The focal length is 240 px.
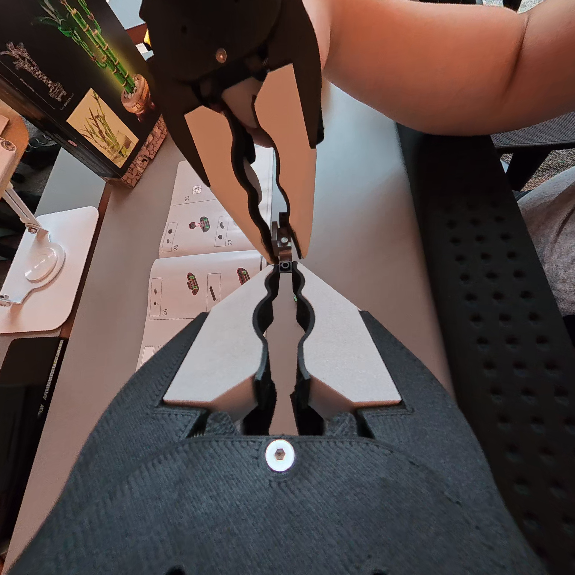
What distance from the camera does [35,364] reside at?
0.356 m

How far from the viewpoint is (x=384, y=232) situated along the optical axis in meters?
0.305

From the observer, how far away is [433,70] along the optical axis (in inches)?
8.91

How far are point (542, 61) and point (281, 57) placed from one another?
264 mm

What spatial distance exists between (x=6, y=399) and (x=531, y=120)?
2.337 ft

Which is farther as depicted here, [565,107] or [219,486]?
[565,107]

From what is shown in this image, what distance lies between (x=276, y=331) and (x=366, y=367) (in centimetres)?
22.5

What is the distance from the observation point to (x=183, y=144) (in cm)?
14.6

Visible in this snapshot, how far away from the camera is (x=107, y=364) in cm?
32.9

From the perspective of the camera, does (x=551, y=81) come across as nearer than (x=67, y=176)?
Yes

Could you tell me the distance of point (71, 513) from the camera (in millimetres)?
46

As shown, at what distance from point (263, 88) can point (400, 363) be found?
14.8 cm

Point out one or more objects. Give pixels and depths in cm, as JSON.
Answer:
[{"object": "desk", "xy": [356, 235], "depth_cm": 31.2}, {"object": "small black stud", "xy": [286, 266], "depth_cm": 14.7}]

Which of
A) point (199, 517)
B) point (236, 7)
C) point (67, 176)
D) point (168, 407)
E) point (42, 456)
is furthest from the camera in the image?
point (67, 176)

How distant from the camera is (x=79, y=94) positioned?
336 mm

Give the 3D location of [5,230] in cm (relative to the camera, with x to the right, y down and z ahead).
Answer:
(-179.3, -36.3, 153.6)

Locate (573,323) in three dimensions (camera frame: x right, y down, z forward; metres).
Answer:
(0.260, 0.032, 0.219)

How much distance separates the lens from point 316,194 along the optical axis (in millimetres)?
346
